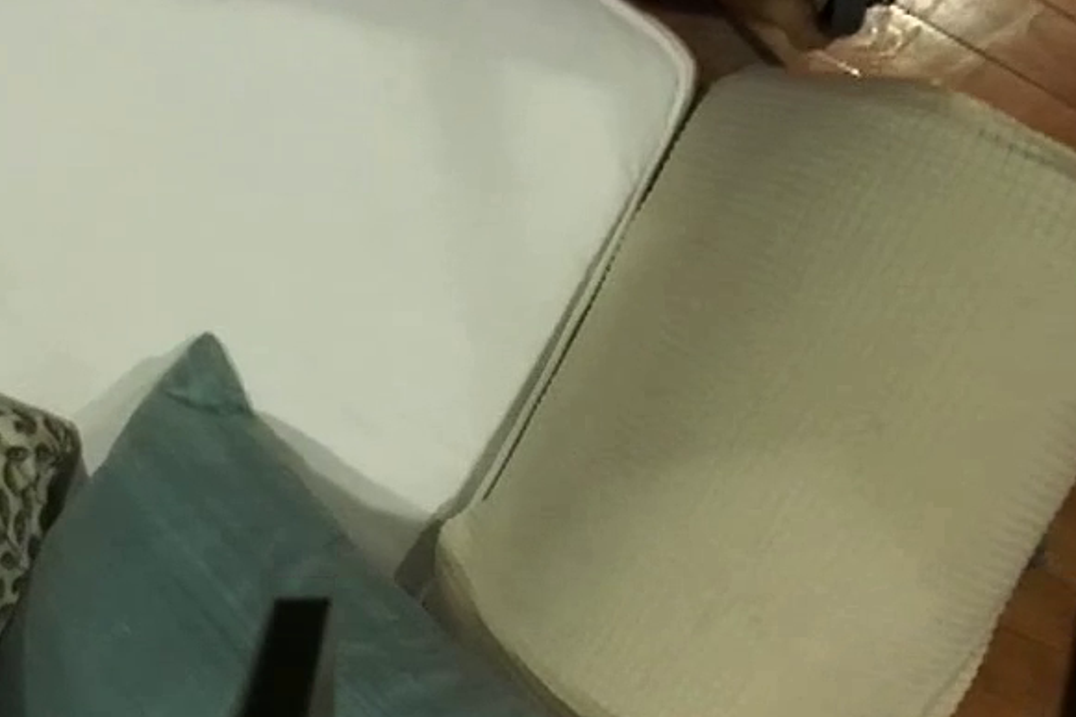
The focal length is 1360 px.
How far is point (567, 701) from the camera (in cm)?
68.4
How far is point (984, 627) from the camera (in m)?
0.689
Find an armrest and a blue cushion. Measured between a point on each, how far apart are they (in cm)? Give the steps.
Armrest: at (739, 543), depth: about 65.0 cm
Blue cushion: at (195, 534), depth: about 70.2 cm
Offset in the image plane: about 26.9 cm
Depth offset = 70.2 - 65.0 = 5.2 cm
Distance = sqrt(offset in the image plane^2 + depth offset^2) = sqrt(26.9^2 + 5.2^2) = 27.4 cm
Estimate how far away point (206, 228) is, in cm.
77.7
